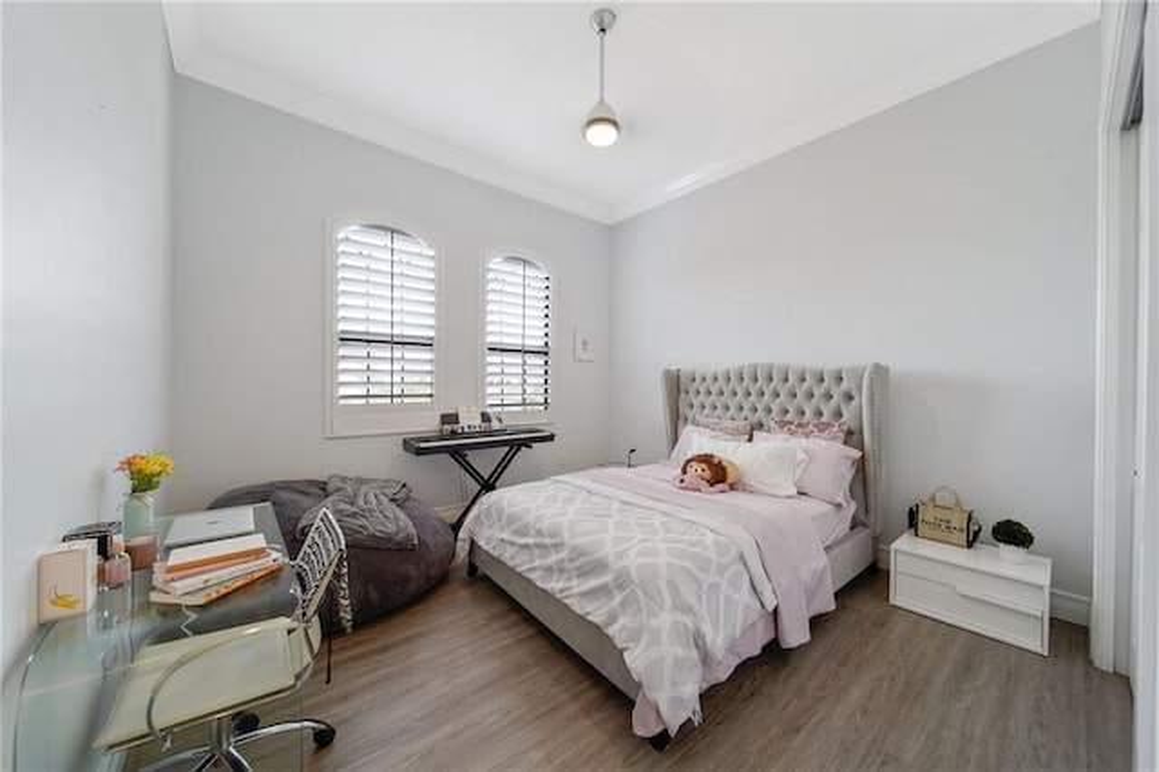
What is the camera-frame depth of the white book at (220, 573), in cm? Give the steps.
Edge pixels: (153, 583), (284, 559)
Actual span across the line of sight ≈ 38.7 cm
Span in pixels = sqrt((284 - 153)^2 + (583 - 559)^2) = 133 px
Focal length ≈ 430 px
Depth = focal length * actual span / span in pixels = 430 * 38.7 / 133 = 125.1 cm
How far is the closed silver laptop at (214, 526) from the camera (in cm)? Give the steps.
Edge pixels: (162, 539), (255, 522)
Actual span across the line of sight ≈ 37.5 cm
Span in pixels = sqrt((255 - 162)^2 + (539 - 522)^2) = 95 px
Depth = focal length * actual span / span in pixels = 430 * 37.5 / 95 = 169.7 cm
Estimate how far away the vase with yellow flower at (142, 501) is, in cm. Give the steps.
Edge pixels: (145, 452), (145, 537)
Actual span across the line of sight ≈ 27.2 cm
Span in pixels = 537 - 452 = 85 px
Depth = focal length * actual span / span in pixels = 430 * 27.2 / 85 = 137.6 cm
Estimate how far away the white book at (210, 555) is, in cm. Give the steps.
Edge pixels: (165, 562), (267, 543)
Actual span across the line of sight ≈ 33.0 cm
Span in pixels = sqrt((267 - 165)^2 + (562 - 543)^2) = 104 px
Depth = focal length * actual span / span in pixels = 430 * 33.0 / 104 = 136.4 cm
